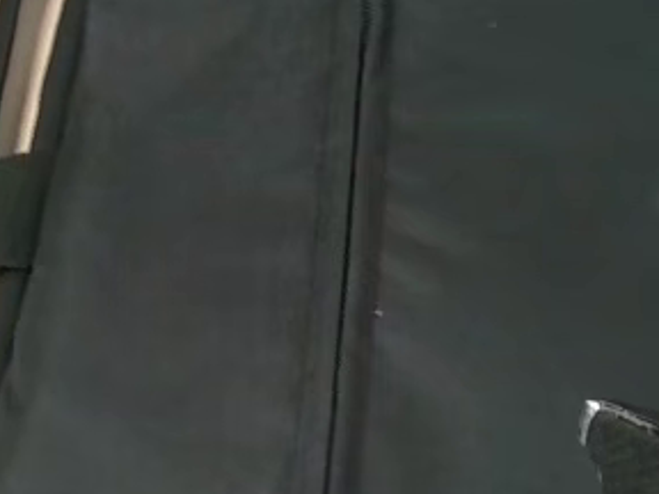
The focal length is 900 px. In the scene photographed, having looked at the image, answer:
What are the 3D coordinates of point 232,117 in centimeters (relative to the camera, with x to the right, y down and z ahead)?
(-2.7, -3.4, 24.6)

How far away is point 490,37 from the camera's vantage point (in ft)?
0.854

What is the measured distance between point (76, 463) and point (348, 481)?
0.200ft

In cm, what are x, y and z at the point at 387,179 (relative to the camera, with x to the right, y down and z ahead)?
(1.4, -1.6, 23.5)

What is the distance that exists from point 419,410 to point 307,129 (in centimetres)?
8.2

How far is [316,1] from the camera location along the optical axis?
266mm

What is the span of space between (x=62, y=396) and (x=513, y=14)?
0.527 ft

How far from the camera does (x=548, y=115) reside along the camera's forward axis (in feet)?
0.804

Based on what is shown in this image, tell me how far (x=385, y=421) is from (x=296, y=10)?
125mm

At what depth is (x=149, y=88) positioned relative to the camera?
0.829 ft

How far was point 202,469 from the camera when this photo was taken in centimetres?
19.4

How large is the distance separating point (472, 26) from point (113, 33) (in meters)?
0.100

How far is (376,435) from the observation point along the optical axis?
0.199 meters

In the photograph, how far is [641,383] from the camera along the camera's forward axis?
8.10 inches

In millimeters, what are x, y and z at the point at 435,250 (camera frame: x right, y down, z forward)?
(25, 1, 224)

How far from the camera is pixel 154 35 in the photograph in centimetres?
26.0

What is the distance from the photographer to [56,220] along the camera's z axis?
0.227 meters

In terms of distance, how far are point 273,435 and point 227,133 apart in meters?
0.086
